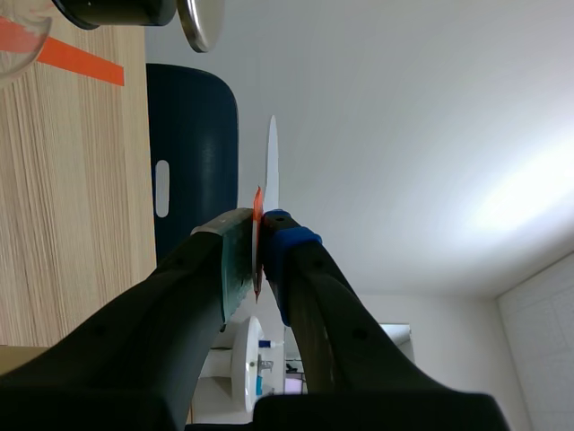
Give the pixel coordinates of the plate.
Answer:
(272, 167)

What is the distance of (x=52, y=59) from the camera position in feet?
0.920

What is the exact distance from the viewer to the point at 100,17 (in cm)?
10.1

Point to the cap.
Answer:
(200, 20)

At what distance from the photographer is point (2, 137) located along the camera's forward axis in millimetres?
231

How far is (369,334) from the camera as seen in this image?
0.066 meters

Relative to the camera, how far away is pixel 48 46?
0.277 metres

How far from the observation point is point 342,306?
2.88 inches
